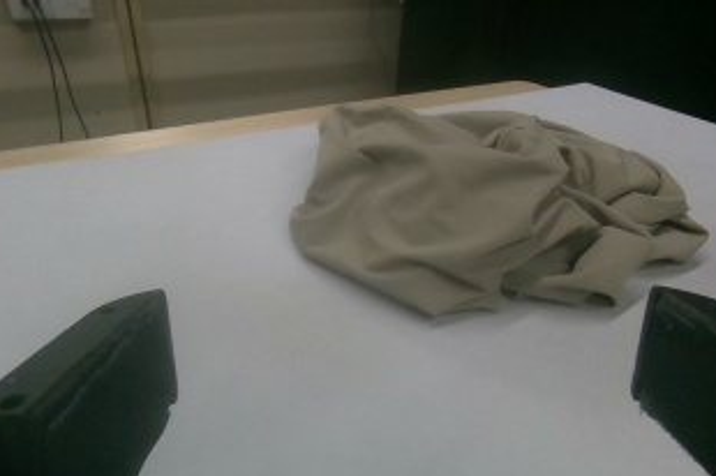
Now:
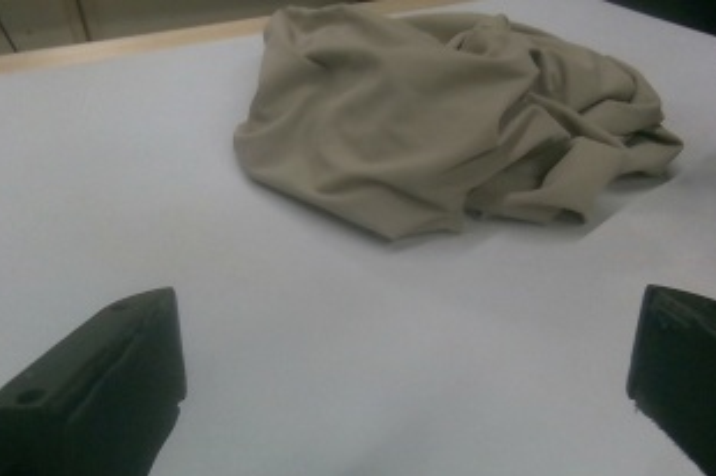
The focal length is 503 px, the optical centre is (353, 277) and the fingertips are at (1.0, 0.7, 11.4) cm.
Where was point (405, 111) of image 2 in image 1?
[447, 201]
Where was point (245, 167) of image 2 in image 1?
[300, 245]
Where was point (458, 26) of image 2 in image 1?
[493, 123]
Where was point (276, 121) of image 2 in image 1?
[329, 205]
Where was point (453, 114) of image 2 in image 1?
[491, 205]
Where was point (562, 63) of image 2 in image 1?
[590, 159]
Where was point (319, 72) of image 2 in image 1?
[370, 164]
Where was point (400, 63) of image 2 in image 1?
[443, 159]
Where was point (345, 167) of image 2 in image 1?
[392, 249]
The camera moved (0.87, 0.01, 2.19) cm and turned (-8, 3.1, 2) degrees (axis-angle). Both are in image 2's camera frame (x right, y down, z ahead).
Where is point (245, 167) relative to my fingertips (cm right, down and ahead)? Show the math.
In image 1: (300, 245)
Lens distortion: small
Without the rotation = (300, 245) rotated by (8, -3.1, -2) degrees = (269, 175)
Parallax in x = 269 - 245 = 24 px
Pixels from centre = 269 - 353 = -84 px
Depth = (focal length × move right - pixels from centre × move ahead) / parallax = (503 × 0.87 - (-84) × 2.19) / 24 = (437.61 - (-183.96)) / 24 = 621.57 / 24 = 25.9 cm
Right of the camera = (x - centre x) × depth / focal length = (245 - 353) × 25.9 / 503 = -5.6 cm
Down from the camera = (y - centre y) × depth / focal length = (167 - 277) × 25.9 / 503 = -5.7 cm
Offset = (right, down, depth) - fingertips = (-5.6, -5.7, 25.9) - (1.0, 0.7, 11.4) = (-6.6, -6.4, 14.5) cm
If I closed now, would that point be between the fingertips? no
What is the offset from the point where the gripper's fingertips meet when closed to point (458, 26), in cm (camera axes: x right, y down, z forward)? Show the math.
In image 1: (493, 123)
Lens distortion: small, but the shift is too small to rely on once the turn is undone
Estimated depth ≈ 31.6 cm
Right of the camera = (x - centre x) × depth / focal length = (458 - 353) × 31.6 / 503 = 6.6 cm
Down from the camera = (y - centre y) × depth / focal length = (26 - 277) × 31.6 / 503 = -15.8 cm
Offset = (right, down, depth) - fingertips = (6.6, -15.8, 31.6) - (1.0, 0.7, 11.4) = (5.6, -16.5, 20.2) cm
If I closed now, would that point be between the fingertips? no
